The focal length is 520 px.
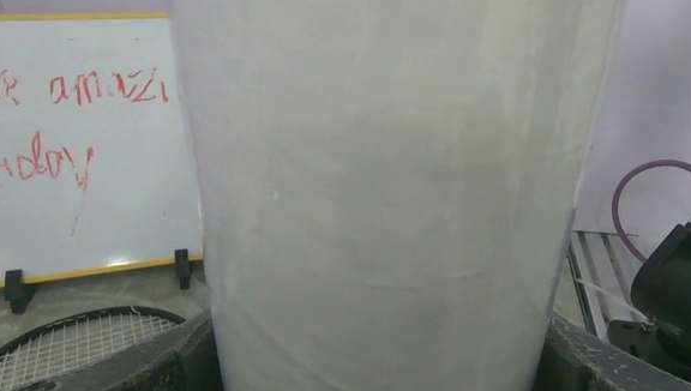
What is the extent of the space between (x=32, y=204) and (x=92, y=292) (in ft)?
0.35

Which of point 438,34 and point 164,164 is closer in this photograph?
point 438,34

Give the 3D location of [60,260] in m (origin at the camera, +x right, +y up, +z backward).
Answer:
(-0.284, -0.067, -0.552)

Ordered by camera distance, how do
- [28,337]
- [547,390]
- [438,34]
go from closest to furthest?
[438,34], [547,390], [28,337]

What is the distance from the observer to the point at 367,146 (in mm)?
60

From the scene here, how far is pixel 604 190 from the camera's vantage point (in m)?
0.62

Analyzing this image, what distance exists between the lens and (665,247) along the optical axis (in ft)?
1.11

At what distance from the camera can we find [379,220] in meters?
0.06

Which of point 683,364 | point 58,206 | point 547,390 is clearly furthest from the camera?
point 58,206

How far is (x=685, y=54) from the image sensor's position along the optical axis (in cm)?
53.2

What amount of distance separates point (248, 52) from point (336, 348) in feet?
0.13

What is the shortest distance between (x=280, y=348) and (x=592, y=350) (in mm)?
56

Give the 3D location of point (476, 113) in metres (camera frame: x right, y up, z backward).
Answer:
(0.015, 0.009, -0.058)

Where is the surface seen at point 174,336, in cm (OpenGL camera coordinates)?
(-3.3, -2.8, -10.4)

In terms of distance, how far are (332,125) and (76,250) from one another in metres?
0.57

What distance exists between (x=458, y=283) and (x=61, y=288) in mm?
580

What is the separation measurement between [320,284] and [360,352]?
0.039 feet

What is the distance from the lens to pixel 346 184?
0.06m

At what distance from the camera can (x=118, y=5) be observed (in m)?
0.67

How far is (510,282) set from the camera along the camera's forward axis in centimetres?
7.1

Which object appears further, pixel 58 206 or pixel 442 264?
pixel 58 206

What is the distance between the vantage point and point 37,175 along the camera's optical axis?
567 millimetres
